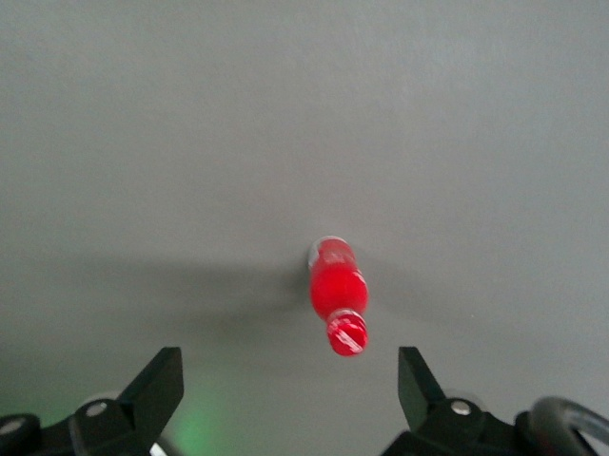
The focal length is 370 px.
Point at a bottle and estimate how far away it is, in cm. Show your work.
Pixel: (339, 290)
Edge pixels: (310, 297), (368, 295)
Apparent span = √((368 − 310)² + (297 − 295)²) = 58 px
Actual span ≈ 4.7 cm
Distance = focal length × actual span ÷ apparent span = 370 × 4.7 ÷ 58 = 30.0 cm
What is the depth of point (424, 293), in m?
0.444
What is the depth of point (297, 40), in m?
0.376
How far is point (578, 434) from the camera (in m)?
0.085
